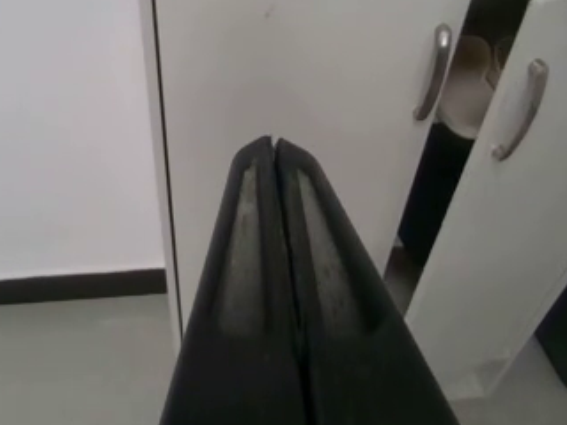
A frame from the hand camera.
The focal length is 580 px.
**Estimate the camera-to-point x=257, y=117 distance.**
Somewhere near 18.4 inches.

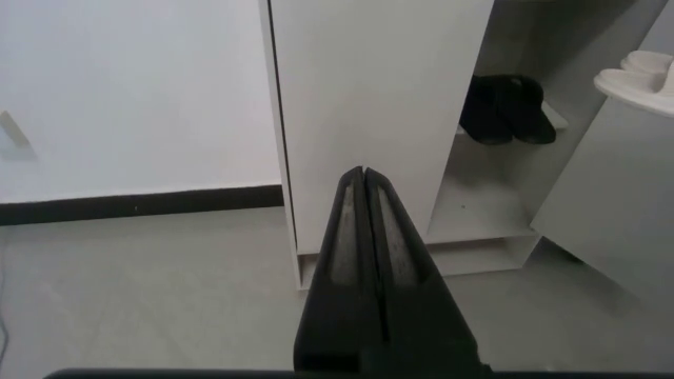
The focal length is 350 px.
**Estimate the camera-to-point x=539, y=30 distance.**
Somewhere near 24.7 inches.

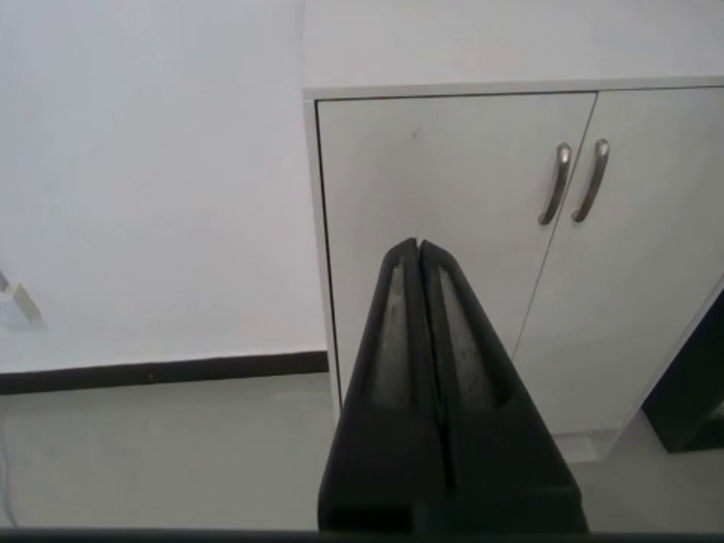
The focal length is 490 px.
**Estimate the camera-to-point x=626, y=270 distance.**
Somewhere near 22.0 inches.

